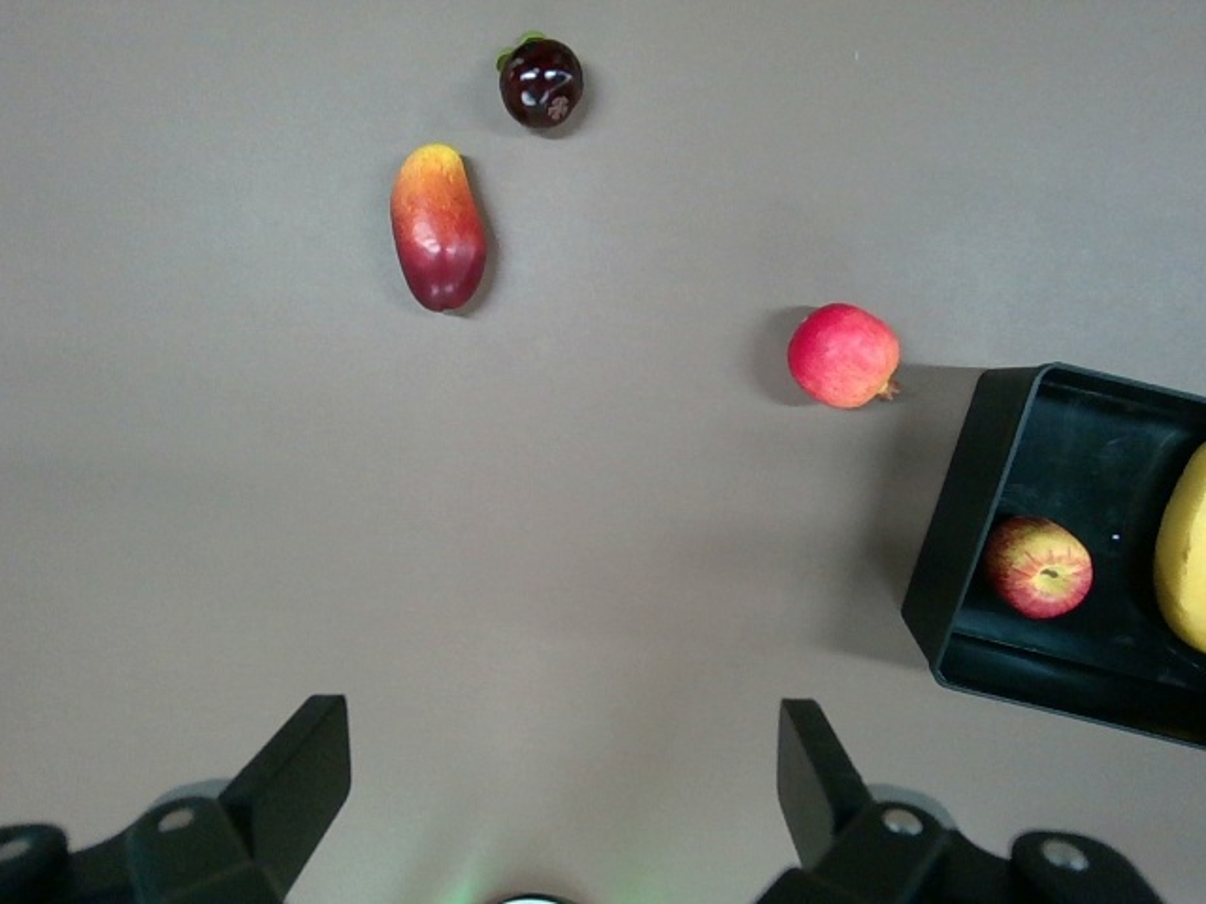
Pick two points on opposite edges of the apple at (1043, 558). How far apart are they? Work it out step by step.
True size: about 6.8 cm
Endpoints: (1003, 598), (1069, 533)
Apparent size = sqrt((1069 - 1003)^2 + (598 - 533)^2) = 93 px
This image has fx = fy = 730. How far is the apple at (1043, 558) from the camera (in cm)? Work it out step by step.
Distance from the camera = focal length * true size / apparent size = 730 * 6.8 / 93 = 53.4 cm
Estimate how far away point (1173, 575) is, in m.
0.57
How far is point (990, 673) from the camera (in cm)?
56.8
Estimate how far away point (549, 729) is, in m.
0.67
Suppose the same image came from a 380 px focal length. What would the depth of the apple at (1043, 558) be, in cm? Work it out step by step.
Distance from the camera = focal length * true size / apparent size = 380 * 6.8 / 93 = 27.8 cm
